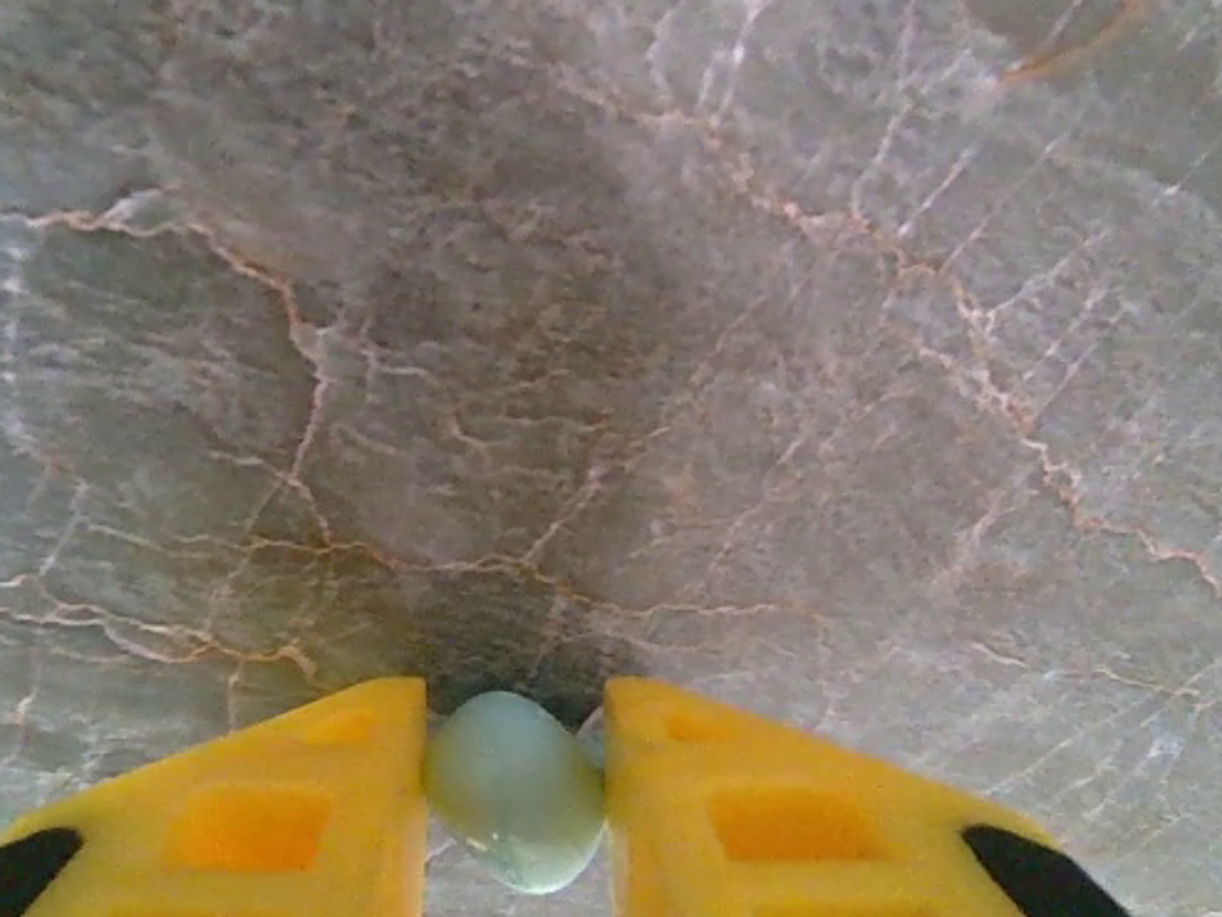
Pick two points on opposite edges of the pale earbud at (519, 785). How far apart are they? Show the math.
Real span ≈ 1.3 cm
Endpoints: (474, 850), (562, 727)
Span in the image = √((562 - 474)² + (850 - 727)²) = 151 px
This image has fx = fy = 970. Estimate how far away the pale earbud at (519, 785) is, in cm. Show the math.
Depth = focal length · real span / span in the image = 970 · 1.3 / 151 = 8.4 cm
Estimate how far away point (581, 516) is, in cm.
8.5
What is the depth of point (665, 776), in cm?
7.1
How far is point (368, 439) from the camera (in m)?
0.07
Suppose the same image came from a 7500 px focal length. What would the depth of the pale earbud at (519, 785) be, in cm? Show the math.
Depth = focal length · real span / span in the image = 7500 · 1.3 / 151 = 64.6 cm
